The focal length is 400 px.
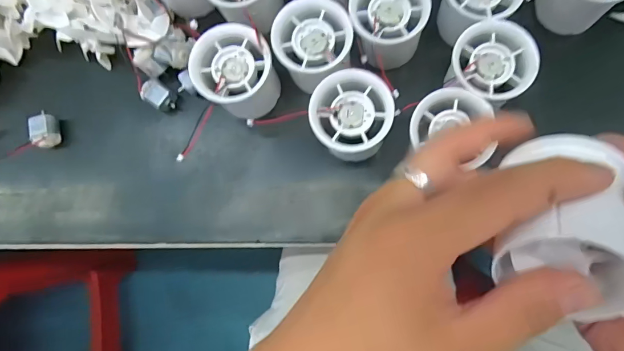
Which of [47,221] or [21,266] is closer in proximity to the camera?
[47,221]

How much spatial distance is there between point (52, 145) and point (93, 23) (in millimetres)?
103

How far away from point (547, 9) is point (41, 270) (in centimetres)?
93.0

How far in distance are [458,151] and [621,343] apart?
4.71 inches

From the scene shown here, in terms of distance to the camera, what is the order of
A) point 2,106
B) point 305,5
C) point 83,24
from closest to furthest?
point 305,5 → point 83,24 → point 2,106

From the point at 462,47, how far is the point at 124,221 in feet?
0.942

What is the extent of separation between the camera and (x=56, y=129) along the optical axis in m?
0.338

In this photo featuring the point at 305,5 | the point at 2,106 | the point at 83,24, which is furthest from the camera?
the point at 2,106

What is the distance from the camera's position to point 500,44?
0.855 feet

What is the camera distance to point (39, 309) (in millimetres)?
946

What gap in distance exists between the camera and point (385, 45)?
0.273 metres

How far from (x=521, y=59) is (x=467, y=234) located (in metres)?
0.189

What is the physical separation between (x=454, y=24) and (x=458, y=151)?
167 mm

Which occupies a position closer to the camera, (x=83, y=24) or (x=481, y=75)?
(x=481, y=75)

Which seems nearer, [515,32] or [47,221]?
[515,32]

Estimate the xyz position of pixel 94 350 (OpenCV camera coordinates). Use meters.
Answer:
(-0.469, 0.381, 0.936)

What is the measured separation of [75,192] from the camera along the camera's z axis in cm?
34.1

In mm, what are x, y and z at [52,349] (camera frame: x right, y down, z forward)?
(-585, 395, 985)

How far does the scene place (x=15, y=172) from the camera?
0.348 metres

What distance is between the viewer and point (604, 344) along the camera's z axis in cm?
17.9

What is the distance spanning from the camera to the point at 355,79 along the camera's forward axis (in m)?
0.269

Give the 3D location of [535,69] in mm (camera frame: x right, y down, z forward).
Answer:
(151, -71, 249)

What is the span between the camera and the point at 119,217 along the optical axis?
0.330 meters
